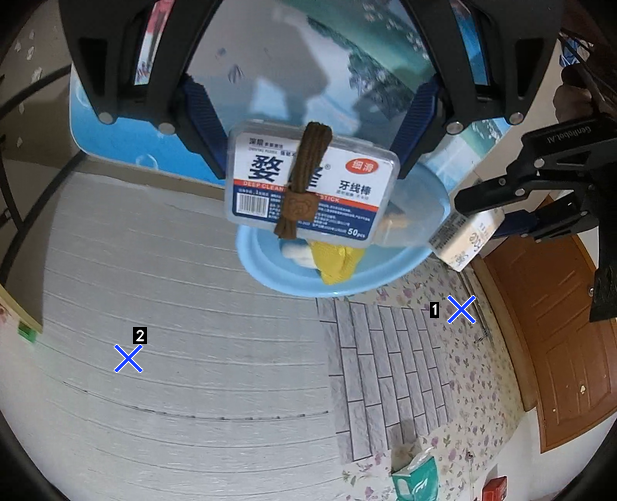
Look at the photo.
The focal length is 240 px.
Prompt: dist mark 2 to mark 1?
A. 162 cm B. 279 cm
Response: A

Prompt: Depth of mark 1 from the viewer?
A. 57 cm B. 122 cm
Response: B

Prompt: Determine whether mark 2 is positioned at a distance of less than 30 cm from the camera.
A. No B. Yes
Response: A

